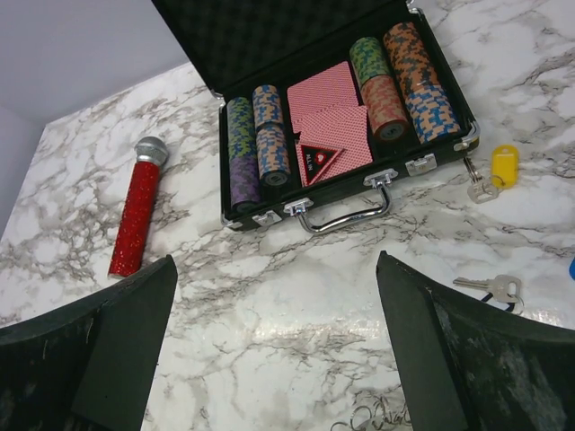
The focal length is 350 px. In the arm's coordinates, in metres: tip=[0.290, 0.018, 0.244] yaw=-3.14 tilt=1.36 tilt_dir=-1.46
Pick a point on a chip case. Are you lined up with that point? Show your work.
Chip case: at (269, 36)
Going straight down, the gripper lands at: (393, 335)
Error right in the picture ≈ -0.093 m
Error up in the picture ≈ 0.386 m
Picture right, in the arm's axes = (cos(yaw), sin(yaw)) = (cos(-3.14), sin(-3.14)) = (-1.000, -0.002)
Picture up, in the arm's axes = (-sin(yaw), cos(yaw)) = (0.002, -1.000)
Move = error right × picture right + error up × picture up = -0.093 × (-1.000, -0.002) + 0.386 × (0.002, -1.000) = (0.094, -0.386) m
Goal = tip + move = (0.290, 0.018) + (0.094, -0.386) = (0.384, -0.368) m
Length of the move = √(0.094² + (-0.386)²) = 0.397 m
Lined up (within 0.02 m)? 0.397 ≥ 0.02, so no
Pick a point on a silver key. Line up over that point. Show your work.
Silver key: at (492, 287)
Going straight down, the gripper lands at: (393, 335)
Error right in the picture ≈ 0.093 m
Error up in the picture ≈ 0.033 m
Picture right, in the arm's axes = (cos(yaw), sin(yaw)) = (cos(-3.14), sin(-3.14)) = (-1.000, -0.002)
Picture up, in the arm's axes = (-sin(yaw), cos(yaw)) = (0.002, -1.000)
Move = error right × picture right + error up × picture up = 0.093 × (-1.000, -0.002) + 0.033 × (0.002, -1.000) = (-0.093, -0.033) m
Goal = tip + move = (0.290, 0.018) + (-0.093, -0.033) = (0.197, -0.015) m
Length of the move = √((-0.093)² + (-0.033)²) = 0.099 m
Lined up to begin with (within 0.02 m)? 0.099 ≥ 0.02, so no
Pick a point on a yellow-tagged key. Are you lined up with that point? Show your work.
Yellow-tagged key: at (496, 168)
Going straight down, the gripper lands at: (393, 335)
Error right in the picture ≈ 0.123 m
Error up in the picture ≈ 0.147 m
Picture right, in the arm's axes = (cos(yaw), sin(yaw)) = (cos(-3.14), sin(-3.14)) = (-1.000, -0.002)
Picture up, in the arm's axes = (-sin(yaw), cos(yaw)) = (0.002, -1.000)
Move = error right × picture right + error up × picture up = 0.123 × (-1.000, -0.002) + 0.147 × (0.002, -1.000) = (-0.123, -0.147) m
Goal = tip + move = (0.290, 0.018) + (-0.123, -0.147) = (0.167, -0.129) m
Length of the move = √((-0.123)² + (-0.147)²) = 0.192 m
Lined up (within 0.02 m)? 0.192 ≥ 0.02, so no
